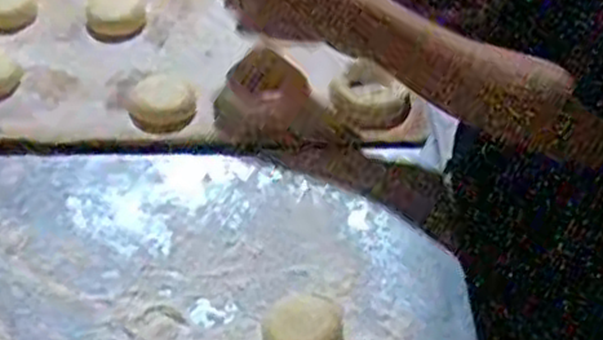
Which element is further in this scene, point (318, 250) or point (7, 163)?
point (7, 163)

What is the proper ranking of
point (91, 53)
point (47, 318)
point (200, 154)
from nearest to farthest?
1. point (47, 318)
2. point (200, 154)
3. point (91, 53)

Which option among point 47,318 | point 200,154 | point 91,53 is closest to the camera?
point 47,318

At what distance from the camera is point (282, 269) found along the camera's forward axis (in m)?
0.647

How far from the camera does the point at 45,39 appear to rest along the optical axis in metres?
0.840

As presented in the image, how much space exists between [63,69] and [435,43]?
0.346 meters

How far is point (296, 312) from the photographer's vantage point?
62.0 centimetres

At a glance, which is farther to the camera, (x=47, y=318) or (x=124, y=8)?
(x=124, y=8)

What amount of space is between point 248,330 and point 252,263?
0.061m

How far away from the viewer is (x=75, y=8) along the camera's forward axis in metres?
0.878

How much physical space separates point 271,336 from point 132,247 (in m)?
0.140

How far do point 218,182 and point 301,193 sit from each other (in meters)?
0.070

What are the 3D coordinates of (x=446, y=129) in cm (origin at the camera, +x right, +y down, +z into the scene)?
(12.6, -3.5, 72.3)

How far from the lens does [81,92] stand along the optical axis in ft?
2.591

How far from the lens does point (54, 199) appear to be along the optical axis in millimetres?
706

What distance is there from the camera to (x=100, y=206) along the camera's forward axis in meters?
0.701

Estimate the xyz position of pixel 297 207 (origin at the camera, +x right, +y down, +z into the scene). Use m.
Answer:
(-0.002, 0.031, 0.688)

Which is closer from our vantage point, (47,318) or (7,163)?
(47,318)

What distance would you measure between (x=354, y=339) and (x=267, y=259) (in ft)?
0.329

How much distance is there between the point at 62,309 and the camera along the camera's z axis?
2.046 feet

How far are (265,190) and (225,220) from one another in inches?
1.67

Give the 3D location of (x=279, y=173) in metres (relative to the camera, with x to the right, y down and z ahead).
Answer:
(-0.018, 0.004, 0.711)

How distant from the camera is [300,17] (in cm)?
78.8
